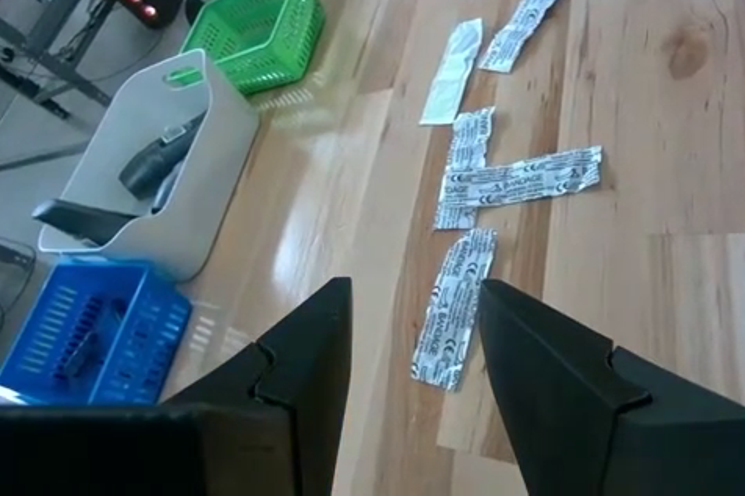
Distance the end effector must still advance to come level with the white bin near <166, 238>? Looks like 10.5 in.
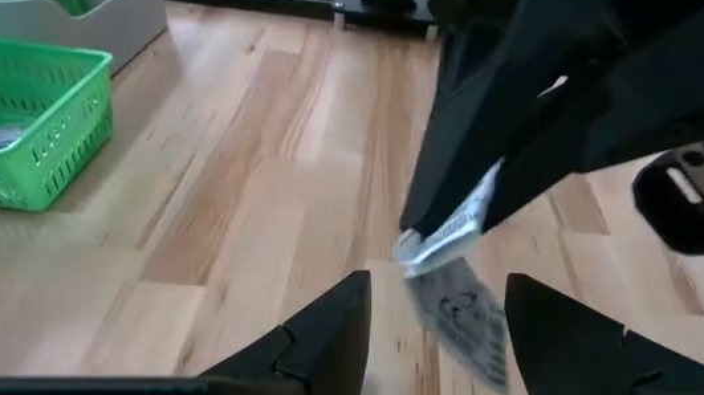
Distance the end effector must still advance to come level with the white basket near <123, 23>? Looks like 12.1 in.
